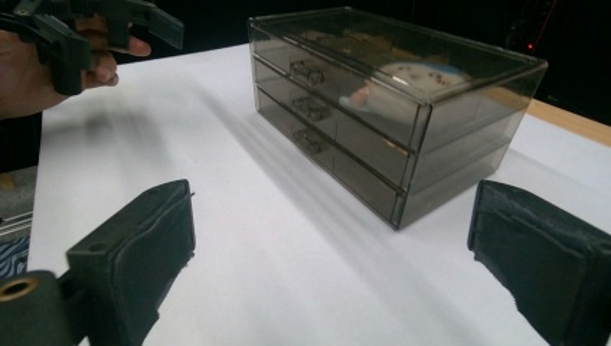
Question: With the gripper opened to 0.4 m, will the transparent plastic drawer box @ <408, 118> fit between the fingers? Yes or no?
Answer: yes

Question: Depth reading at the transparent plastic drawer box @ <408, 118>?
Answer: 0.188 m

